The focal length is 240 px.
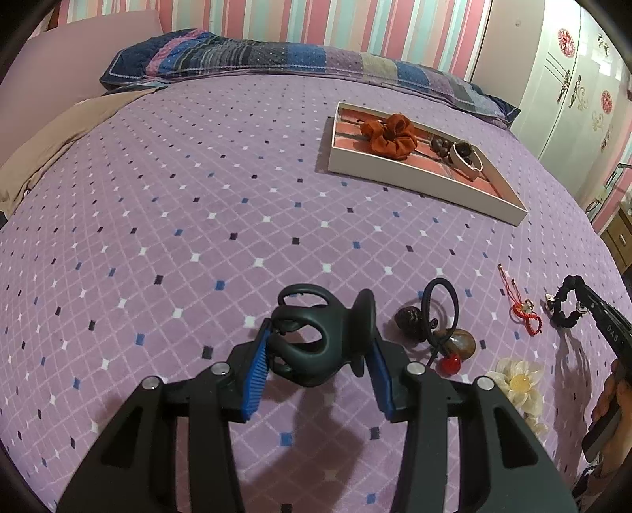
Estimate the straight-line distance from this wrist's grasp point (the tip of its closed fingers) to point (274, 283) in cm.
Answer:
5.9

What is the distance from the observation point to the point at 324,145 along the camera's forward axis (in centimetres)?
34.5

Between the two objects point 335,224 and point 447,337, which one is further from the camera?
point 335,224

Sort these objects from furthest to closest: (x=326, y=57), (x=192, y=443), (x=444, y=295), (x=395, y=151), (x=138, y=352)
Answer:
(x=326, y=57) → (x=395, y=151) → (x=444, y=295) → (x=138, y=352) → (x=192, y=443)

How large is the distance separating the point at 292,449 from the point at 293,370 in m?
0.06

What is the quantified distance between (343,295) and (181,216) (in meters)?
0.17

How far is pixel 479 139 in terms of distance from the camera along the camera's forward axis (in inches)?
23.33

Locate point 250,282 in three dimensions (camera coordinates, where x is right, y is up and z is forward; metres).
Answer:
(-0.049, -0.018, 0.175)

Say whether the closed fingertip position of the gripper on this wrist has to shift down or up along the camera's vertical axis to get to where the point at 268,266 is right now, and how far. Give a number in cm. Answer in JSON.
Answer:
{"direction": "up", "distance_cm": 2.8}

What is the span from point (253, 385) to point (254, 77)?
3.348ft

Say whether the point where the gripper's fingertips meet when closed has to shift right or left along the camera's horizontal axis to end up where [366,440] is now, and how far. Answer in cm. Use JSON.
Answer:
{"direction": "right", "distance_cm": 3.0}

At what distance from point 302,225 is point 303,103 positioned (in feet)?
1.38

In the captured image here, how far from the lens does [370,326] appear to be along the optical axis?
0.09 metres

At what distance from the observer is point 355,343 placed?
0.10 meters

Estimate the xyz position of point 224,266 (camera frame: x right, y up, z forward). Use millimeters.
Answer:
(-72, -6, 180)

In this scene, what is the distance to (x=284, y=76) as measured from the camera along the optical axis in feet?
2.50

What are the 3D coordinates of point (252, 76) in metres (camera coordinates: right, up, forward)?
(-0.252, 0.712, 0.731)

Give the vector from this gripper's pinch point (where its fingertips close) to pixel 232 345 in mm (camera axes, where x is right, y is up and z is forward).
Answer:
(-54, -20, 12)

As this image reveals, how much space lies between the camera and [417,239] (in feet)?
0.77

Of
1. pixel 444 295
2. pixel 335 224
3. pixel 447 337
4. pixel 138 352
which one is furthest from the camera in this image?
pixel 335 224

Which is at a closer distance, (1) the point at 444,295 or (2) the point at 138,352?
(2) the point at 138,352

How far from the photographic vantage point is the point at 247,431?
0.11 m

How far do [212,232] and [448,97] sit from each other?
1270 mm

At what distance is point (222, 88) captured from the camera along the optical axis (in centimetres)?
56.1

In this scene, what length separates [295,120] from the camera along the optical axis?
405mm

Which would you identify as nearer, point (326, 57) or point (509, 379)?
point (509, 379)

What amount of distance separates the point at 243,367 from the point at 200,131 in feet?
1.37
